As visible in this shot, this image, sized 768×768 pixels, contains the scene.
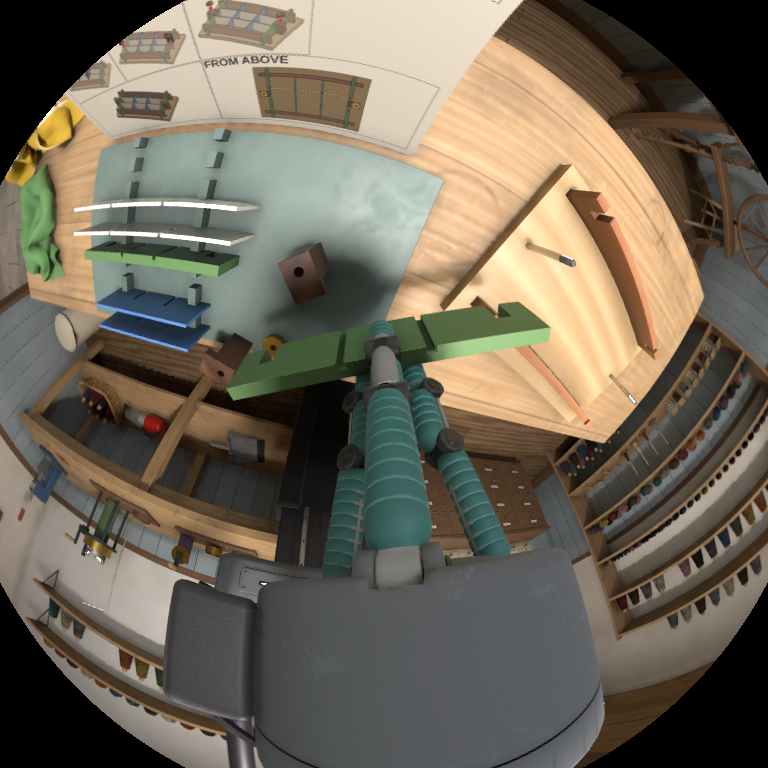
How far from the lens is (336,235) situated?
0.773 feet

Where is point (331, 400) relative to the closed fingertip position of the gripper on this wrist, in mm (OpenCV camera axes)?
(-184, 73, 714)

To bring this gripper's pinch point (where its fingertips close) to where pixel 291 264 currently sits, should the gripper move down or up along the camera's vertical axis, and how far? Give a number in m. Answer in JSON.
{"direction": "up", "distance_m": 0.086}

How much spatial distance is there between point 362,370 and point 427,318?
0.220ft

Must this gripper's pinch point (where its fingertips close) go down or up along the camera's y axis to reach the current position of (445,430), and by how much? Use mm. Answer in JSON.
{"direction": "down", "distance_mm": 38}

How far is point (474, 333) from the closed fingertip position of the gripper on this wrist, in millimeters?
62

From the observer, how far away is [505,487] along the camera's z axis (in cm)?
165.1

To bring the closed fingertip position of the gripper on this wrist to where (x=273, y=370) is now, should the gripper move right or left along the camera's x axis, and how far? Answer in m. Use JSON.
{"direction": "left", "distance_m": 0.081}

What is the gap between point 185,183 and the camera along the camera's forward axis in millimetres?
168

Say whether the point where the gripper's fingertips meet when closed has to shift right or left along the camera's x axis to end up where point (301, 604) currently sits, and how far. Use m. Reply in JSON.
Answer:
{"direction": "left", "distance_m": 0.018}

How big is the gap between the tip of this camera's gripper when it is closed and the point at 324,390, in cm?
77.2

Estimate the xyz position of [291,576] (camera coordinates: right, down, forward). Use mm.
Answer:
(-128, 267, 277)

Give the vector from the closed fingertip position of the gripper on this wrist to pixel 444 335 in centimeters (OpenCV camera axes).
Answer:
(3.8, -1.7, -0.7)

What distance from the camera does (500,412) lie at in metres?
0.422

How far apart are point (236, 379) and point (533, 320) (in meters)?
0.226

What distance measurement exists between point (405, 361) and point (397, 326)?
0.037 m

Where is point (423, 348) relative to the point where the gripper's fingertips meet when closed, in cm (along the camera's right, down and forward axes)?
(2.3, -0.7, -1.4)

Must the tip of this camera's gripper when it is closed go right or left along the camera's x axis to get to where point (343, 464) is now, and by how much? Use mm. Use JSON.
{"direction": "left", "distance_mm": 22}

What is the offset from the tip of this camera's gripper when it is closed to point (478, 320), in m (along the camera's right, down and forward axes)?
(0.067, -0.031, 0.002)

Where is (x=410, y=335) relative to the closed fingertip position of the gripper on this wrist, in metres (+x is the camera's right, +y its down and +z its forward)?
(0.016, -0.018, 0.000)
